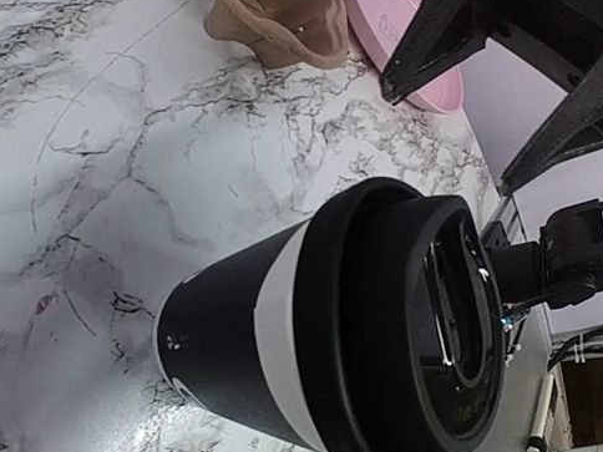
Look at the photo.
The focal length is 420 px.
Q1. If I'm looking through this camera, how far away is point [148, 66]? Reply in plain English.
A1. In camera coordinates, point [148, 66] has a depth of 20.1 cm.

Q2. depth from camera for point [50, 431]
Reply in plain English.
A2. Relative to the camera, point [50, 431] sits at a depth of 12.8 cm.

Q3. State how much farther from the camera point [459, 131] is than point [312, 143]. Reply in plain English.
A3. In this image, point [459, 131] is behind point [312, 143] by roughly 20.0 cm.

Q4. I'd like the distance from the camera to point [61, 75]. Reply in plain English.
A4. The z-distance from the camera to point [61, 75] is 16.6 cm.

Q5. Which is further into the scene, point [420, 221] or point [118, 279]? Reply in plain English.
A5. Comparing how far point [420, 221] and point [118, 279] are from the camera, the farther is point [118, 279].

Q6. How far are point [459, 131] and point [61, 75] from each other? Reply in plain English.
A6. The estimated distance from point [61, 75] to point [459, 131] is 43.2 cm.

